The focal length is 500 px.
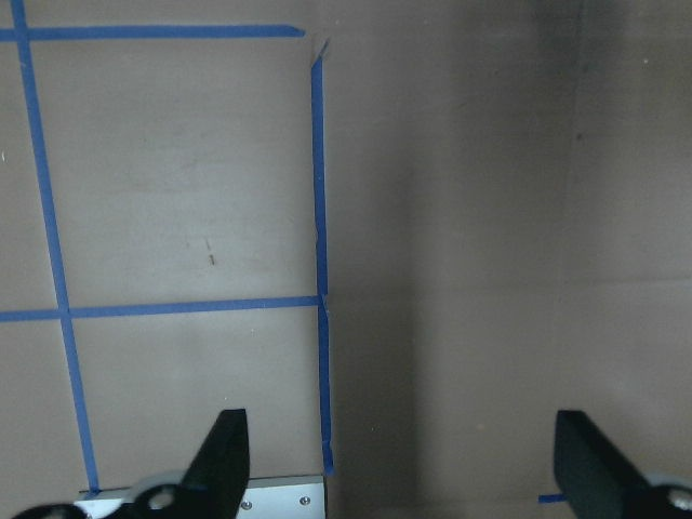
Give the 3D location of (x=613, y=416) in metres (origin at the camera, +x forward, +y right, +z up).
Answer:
(0.535, 0.282, -0.170)

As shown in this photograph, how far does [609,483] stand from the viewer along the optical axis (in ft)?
0.373

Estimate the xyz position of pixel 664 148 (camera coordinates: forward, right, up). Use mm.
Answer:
(489, 308, 108)

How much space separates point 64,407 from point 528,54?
541 mm

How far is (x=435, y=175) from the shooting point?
46.7 cm

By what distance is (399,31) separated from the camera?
1.445 feet

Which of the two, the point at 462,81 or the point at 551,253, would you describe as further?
the point at 551,253

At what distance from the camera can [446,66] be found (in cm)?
45.0

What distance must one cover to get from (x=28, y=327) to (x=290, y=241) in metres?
0.249

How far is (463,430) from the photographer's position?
1.703 feet

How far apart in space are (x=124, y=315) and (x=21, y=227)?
11.6 centimetres

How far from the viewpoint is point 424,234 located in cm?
47.6

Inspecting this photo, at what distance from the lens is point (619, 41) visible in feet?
1.525

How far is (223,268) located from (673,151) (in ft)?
1.478

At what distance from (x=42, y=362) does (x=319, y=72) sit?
0.365 meters

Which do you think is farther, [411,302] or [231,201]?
[411,302]

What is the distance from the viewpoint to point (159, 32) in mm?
419

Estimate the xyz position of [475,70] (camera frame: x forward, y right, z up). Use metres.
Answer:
(0.454, 0.113, 0.171)

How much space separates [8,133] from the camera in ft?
1.381

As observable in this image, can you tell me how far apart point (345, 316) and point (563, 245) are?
8.93 inches
